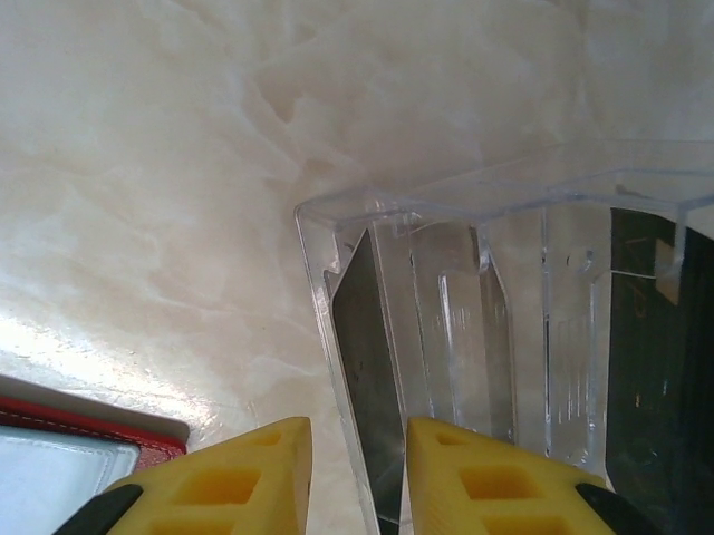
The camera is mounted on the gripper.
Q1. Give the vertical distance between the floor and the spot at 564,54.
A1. 0.0 cm

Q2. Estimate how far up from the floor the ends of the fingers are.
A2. 5.4 cm

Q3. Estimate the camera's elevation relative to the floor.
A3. 12.9 cm

